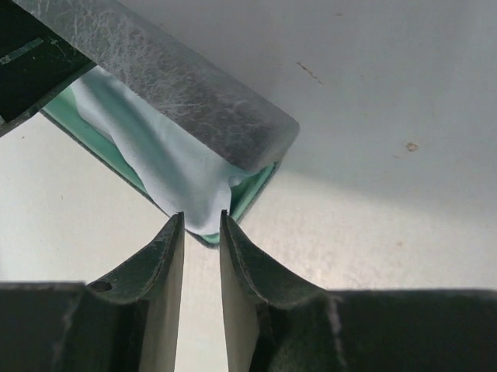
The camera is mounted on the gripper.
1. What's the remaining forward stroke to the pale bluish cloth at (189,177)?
Still 4.7 centimetres.
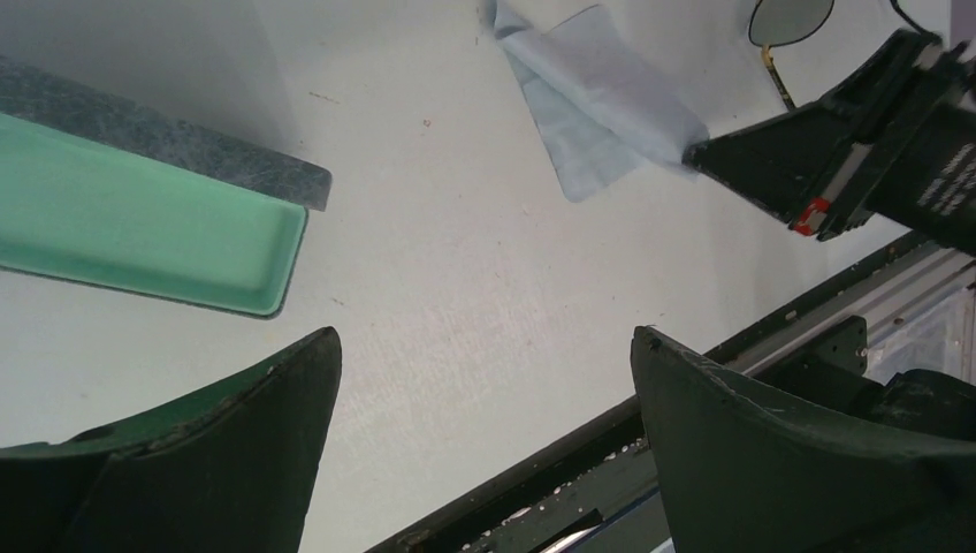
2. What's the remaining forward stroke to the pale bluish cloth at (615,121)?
Still 21.2 centimetres.
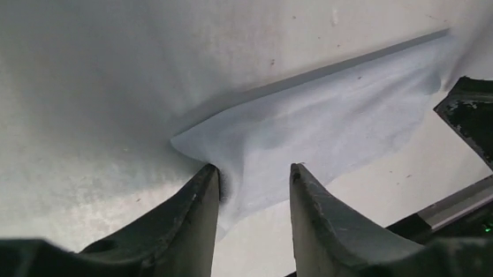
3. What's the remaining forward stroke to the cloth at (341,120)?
Still 2.9 centimetres.
